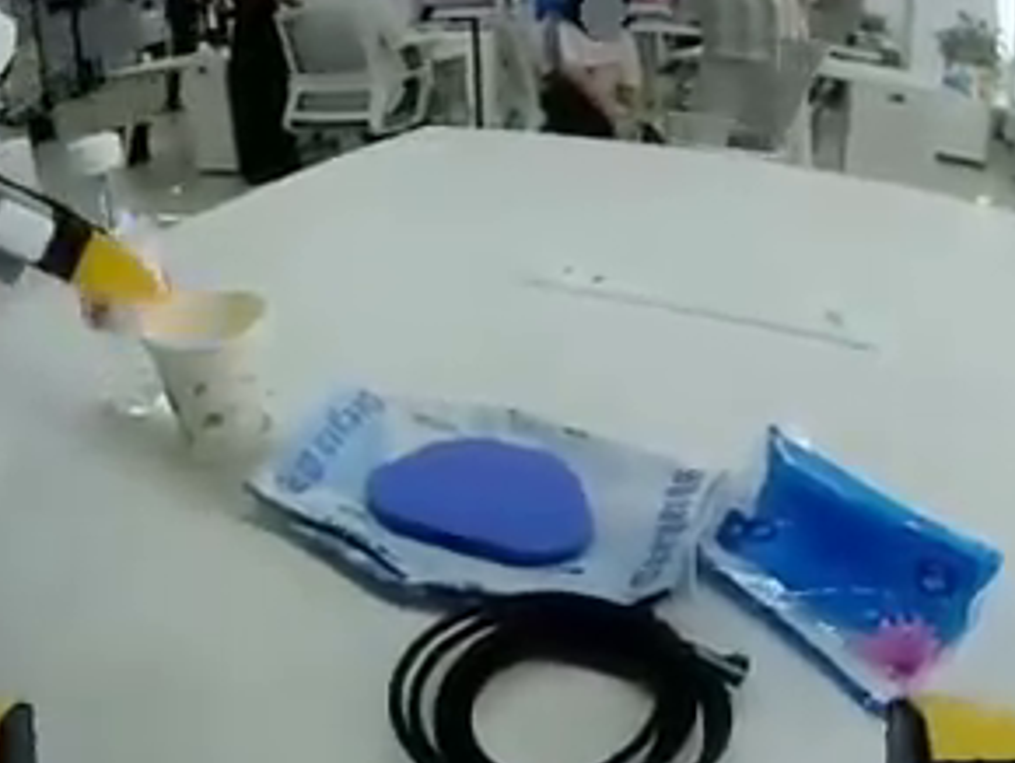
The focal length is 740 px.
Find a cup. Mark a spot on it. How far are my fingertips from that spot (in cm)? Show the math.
Where the fingertips would meet: pixel (517, 697), depth ≈ 12.8 cm
Cup: pixel (222, 330), depth ≈ 39.4 cm
Forward = object depth - fingertip depth = 39.4 - 12.8 = 26.6 cm
Right of the fingertips ≈ -14.0 cm
Down from the fingertips ≈ -9.1 cm
Straight-line distance = √(forward² + right² + down²) = √(26.6² + (-14.0)² + (-9.1)²) = 31.4 cm
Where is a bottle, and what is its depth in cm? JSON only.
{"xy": [99, 197], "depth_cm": 38.8}
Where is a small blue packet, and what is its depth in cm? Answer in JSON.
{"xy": [869, 582], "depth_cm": 27.1}
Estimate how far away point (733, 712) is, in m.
0.244
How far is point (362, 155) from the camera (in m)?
1.068
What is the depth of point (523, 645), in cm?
27.7
